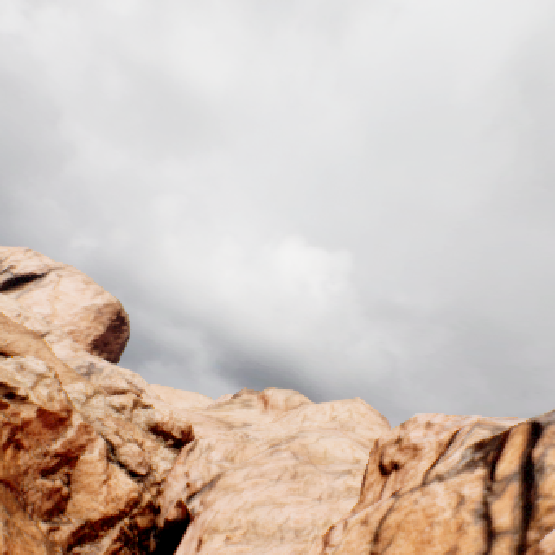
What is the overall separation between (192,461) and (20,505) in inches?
363

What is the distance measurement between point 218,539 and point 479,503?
10.6 m

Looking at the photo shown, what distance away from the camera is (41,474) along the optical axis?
993 inches

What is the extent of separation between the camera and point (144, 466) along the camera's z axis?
1181 inches

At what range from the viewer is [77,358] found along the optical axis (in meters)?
75.4

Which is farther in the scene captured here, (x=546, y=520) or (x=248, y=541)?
(x=248, y=541)

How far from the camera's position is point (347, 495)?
22.0 metres

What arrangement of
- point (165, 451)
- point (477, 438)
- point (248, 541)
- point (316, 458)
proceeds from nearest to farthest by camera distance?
point (477, 438)
point (248, 541)
point (316, 458)
point (165, 451)

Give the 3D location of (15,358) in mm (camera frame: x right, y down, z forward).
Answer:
(-13318, 4387, 26826)

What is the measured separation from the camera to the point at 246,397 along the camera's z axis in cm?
5798

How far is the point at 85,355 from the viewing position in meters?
79.5

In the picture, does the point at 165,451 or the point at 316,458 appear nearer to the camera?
the point at 316,458

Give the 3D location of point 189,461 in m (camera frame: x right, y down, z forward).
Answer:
(-5.12, 11.04, 29.95)

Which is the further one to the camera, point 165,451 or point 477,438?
point 165,451

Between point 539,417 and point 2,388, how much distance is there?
2267 cm

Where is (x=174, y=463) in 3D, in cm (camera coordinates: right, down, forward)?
(-626, 1167, 3140)

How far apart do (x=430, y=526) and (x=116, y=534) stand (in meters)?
20.0

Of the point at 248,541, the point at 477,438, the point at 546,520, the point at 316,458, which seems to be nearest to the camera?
the point at 546,520

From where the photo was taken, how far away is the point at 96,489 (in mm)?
27007

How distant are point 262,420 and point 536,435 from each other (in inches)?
1576

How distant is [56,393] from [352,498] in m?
15.7

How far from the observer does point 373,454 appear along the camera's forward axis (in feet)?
73.3

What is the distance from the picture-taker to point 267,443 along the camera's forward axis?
92.9ft
